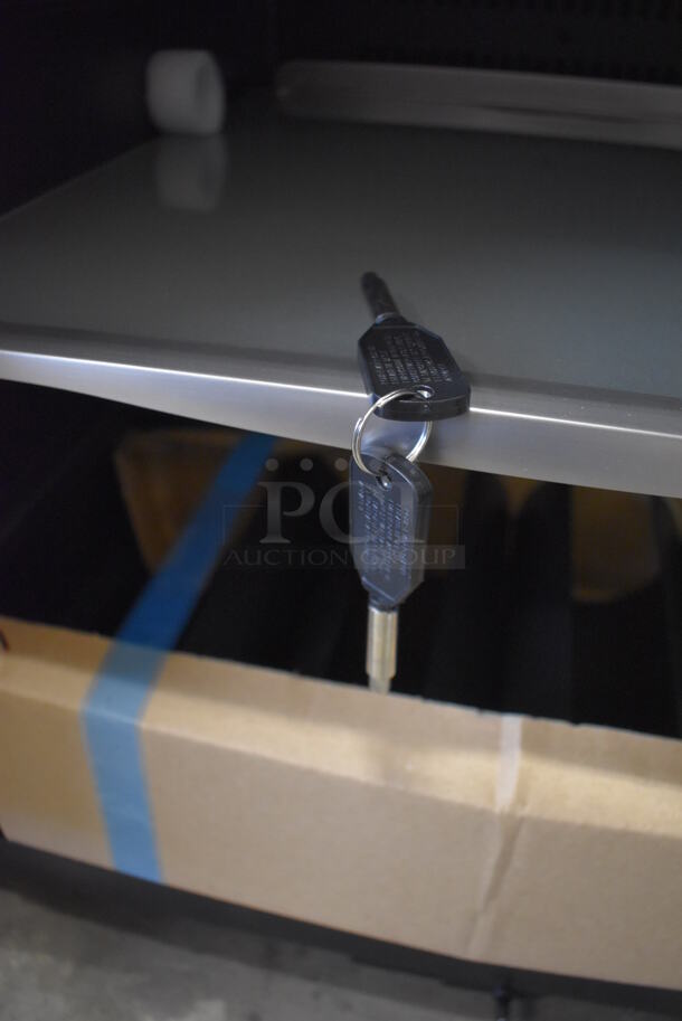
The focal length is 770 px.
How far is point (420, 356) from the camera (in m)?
0.208
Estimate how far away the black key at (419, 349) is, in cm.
21.2
